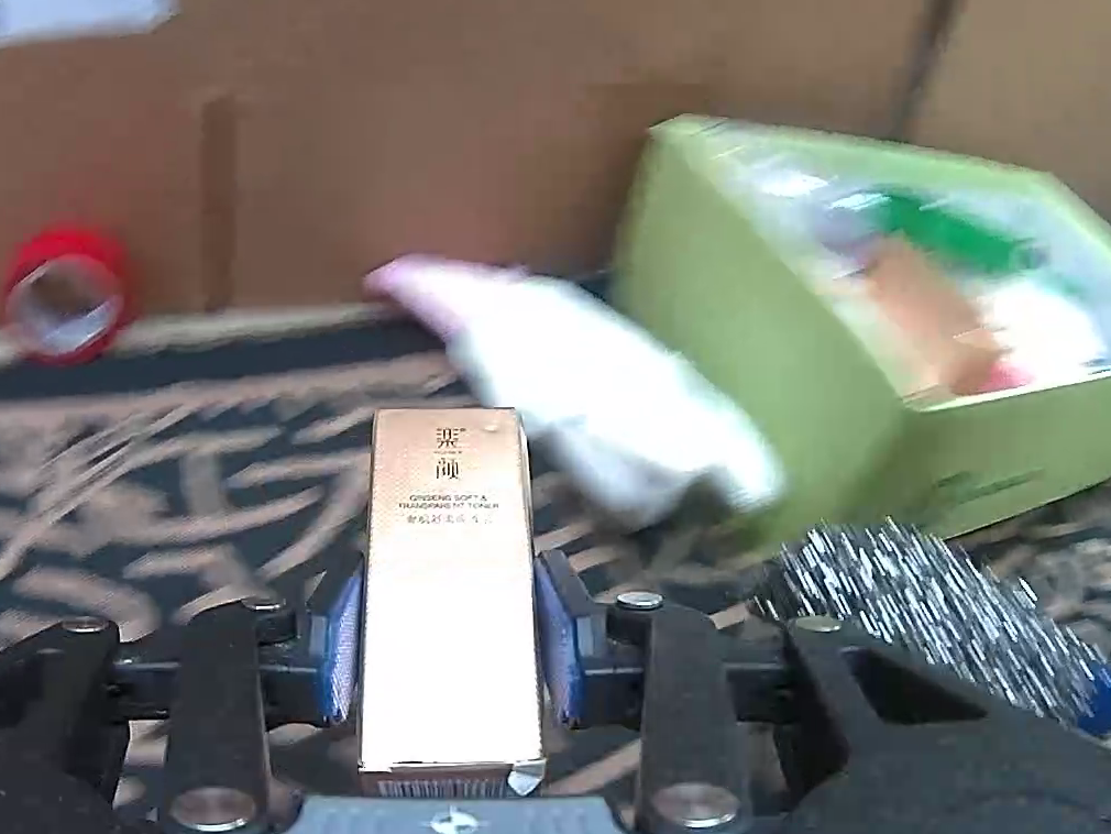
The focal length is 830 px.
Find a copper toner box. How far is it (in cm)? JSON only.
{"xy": [449, 593], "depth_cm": 12.9}
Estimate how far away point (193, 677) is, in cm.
8.2
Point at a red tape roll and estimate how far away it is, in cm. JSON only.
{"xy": [65, 293], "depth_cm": 26.7}
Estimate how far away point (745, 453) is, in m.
0.244
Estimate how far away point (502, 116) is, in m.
0.299
